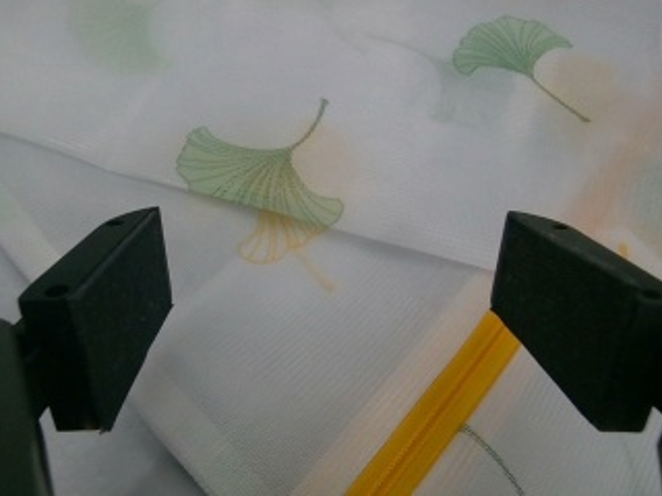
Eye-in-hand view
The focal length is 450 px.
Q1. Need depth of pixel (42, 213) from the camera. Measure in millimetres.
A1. 130 millimetres

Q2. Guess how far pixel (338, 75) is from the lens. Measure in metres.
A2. 0.172 metres

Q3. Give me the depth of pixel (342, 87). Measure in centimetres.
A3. 16.9 centimetres

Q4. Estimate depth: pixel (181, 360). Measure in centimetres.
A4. 11.7 centimetres

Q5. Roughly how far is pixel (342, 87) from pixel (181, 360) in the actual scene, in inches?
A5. 4.5 inches

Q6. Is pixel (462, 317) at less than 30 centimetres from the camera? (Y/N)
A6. Y

